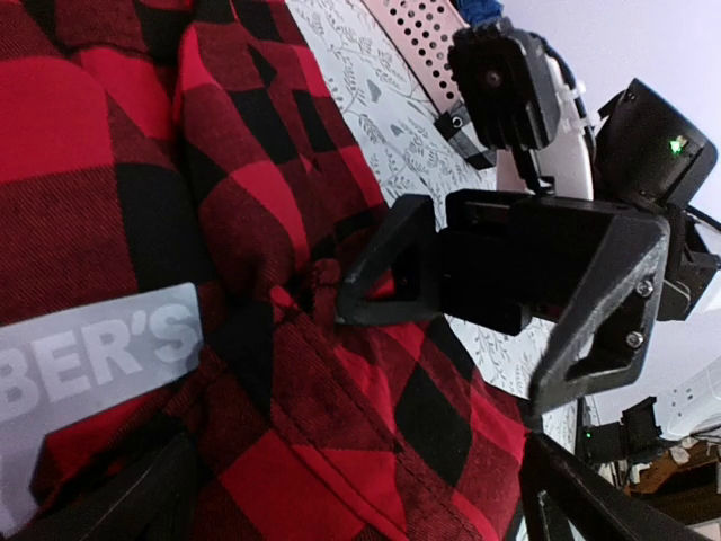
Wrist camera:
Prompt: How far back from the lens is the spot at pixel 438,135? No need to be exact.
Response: 39 centimeters

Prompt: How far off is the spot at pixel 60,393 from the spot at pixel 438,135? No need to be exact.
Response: 39 centimeters

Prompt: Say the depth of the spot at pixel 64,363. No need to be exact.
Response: 7 centimeters

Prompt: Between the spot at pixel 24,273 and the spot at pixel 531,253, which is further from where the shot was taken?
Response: The spot at pixel 531,253

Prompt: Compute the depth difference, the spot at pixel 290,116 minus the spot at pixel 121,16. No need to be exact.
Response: 7 centimeters

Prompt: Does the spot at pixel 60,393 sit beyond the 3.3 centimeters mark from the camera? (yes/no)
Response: Yes

